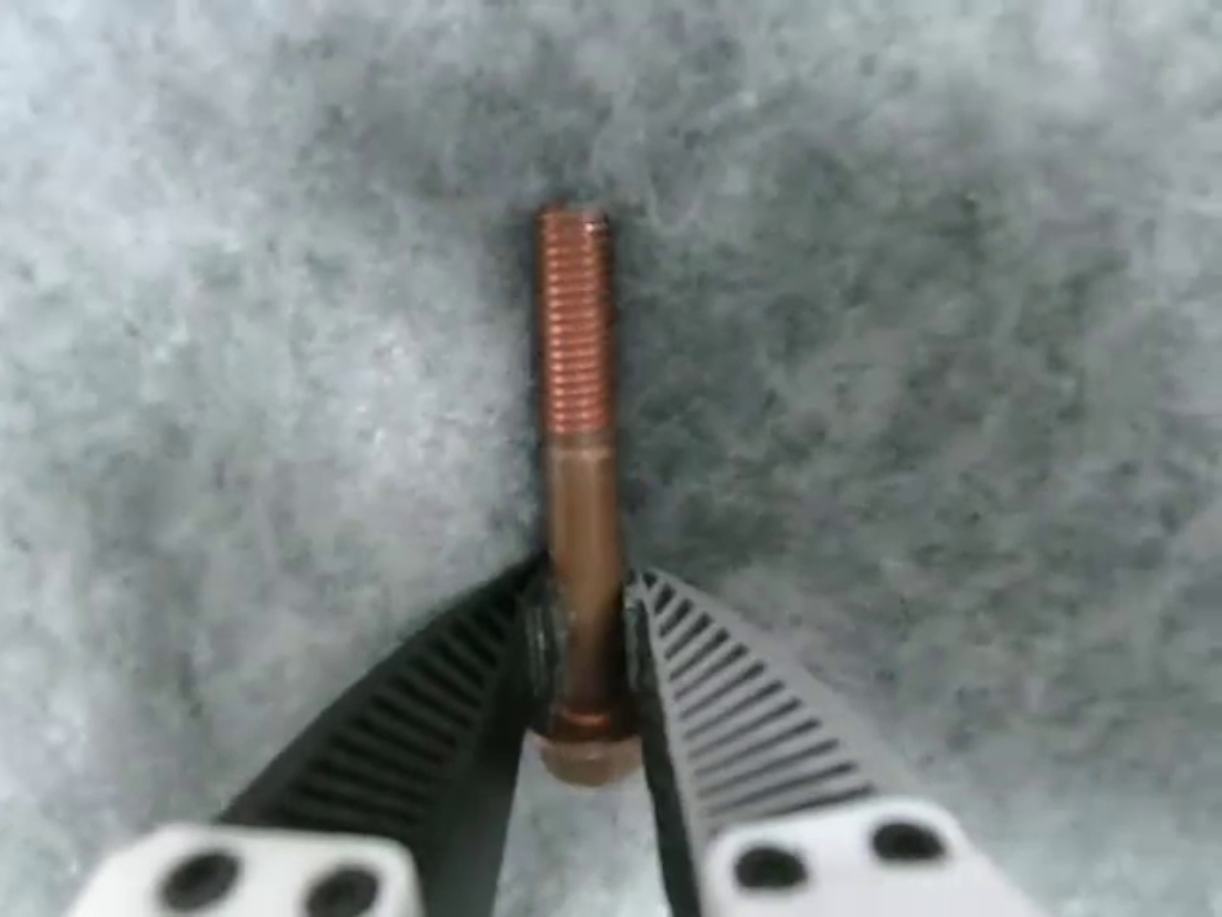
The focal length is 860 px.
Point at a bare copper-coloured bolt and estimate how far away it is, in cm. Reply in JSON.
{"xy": [592, 749], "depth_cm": 11.5}
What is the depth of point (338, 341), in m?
0.105
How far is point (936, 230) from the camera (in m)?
0.093
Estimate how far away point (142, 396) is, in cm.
11.1
